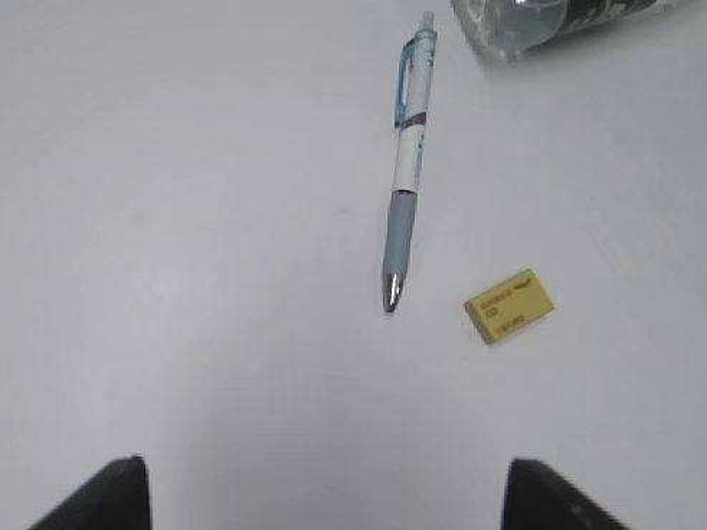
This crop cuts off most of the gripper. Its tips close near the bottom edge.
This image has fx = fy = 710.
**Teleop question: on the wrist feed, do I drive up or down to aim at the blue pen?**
That's a move up.

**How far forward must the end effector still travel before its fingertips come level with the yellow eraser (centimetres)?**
Estimated 18.5 centimetres.

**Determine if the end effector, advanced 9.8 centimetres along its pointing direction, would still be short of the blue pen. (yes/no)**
yes

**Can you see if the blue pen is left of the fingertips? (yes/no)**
no

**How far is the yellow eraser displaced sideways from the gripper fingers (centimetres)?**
Looks like 8.2 centimetres right.

